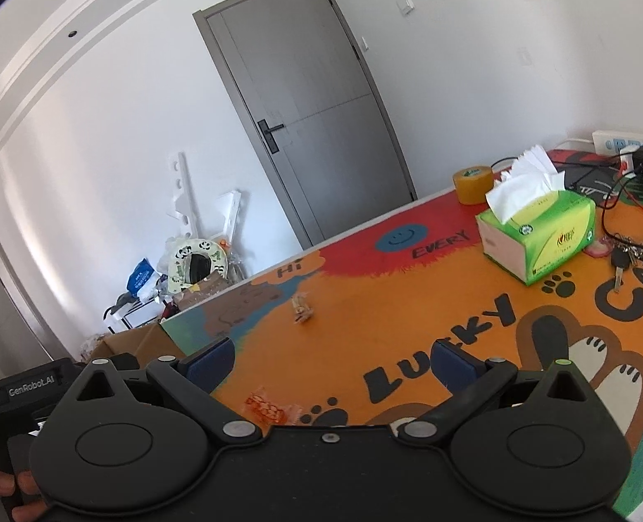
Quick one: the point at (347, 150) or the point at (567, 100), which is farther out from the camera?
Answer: the point at (347, 150)
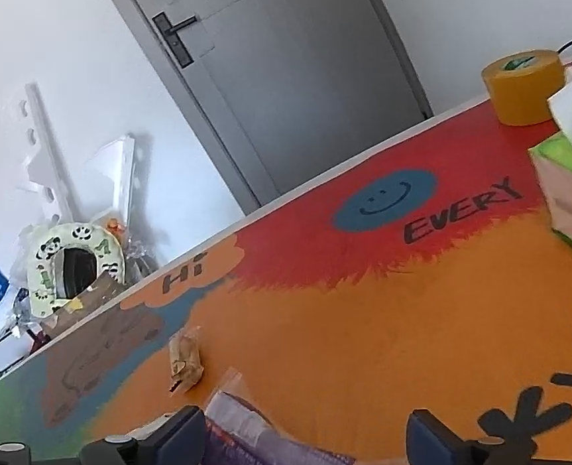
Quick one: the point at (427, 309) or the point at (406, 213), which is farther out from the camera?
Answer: the point at (406, 213)
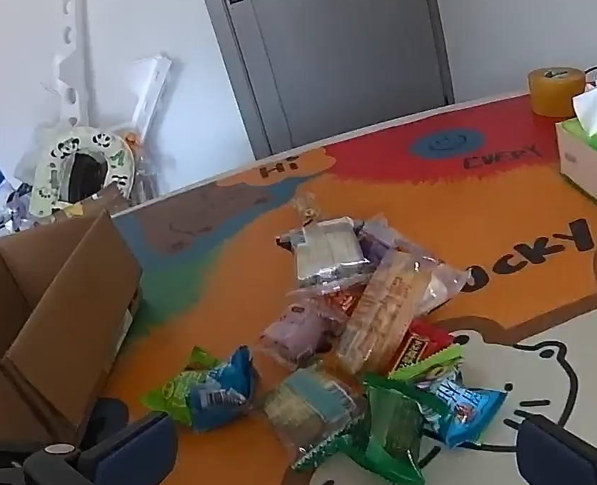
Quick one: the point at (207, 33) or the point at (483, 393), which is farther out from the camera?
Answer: the point at (207, 33)
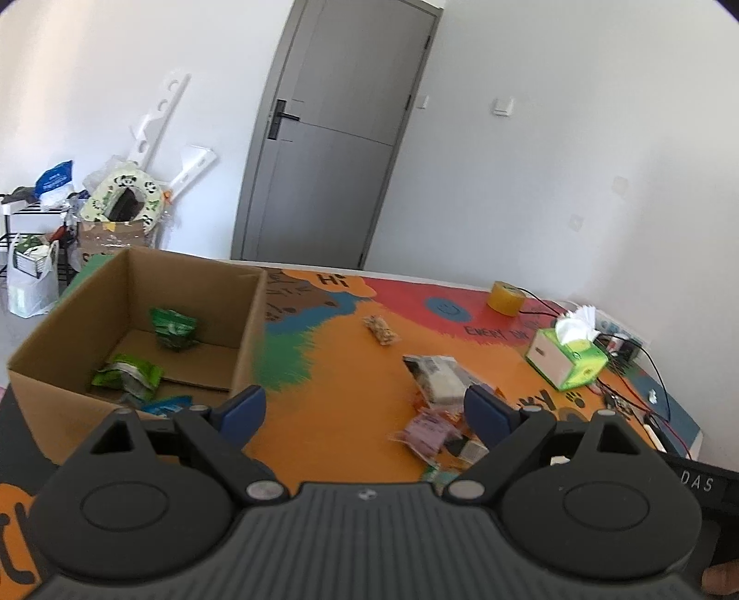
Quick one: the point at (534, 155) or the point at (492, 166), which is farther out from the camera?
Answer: the point at (492, 166)
